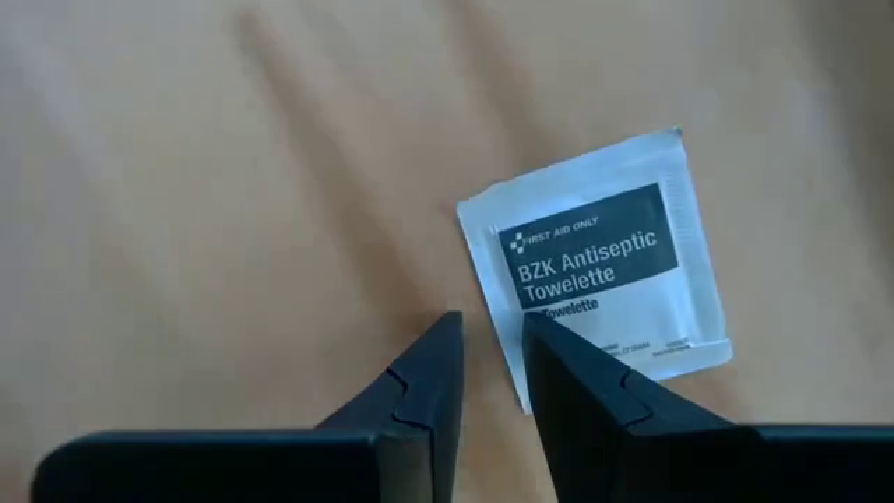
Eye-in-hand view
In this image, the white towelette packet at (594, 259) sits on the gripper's right.
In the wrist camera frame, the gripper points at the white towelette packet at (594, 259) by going up.
